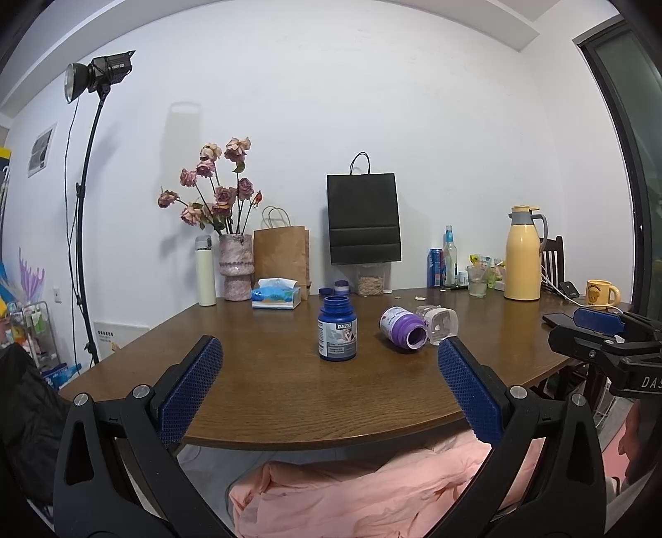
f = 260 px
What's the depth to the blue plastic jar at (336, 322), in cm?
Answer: 38.0 centimetres
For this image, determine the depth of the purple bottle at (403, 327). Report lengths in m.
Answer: 0.397 metres
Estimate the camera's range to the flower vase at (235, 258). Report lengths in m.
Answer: 0.841 metres
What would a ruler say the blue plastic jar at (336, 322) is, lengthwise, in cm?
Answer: 10.6 centimetres
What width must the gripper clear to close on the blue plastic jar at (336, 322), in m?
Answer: 0.061 metres
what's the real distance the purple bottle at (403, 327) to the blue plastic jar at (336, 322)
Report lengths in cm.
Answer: 11.3 centimetres
